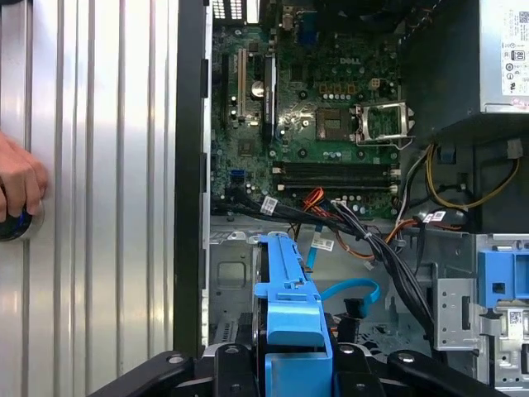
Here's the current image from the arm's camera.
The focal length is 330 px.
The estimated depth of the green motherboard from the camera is 42 centimetres.
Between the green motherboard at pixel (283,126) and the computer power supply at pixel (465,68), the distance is 20 centimetres.
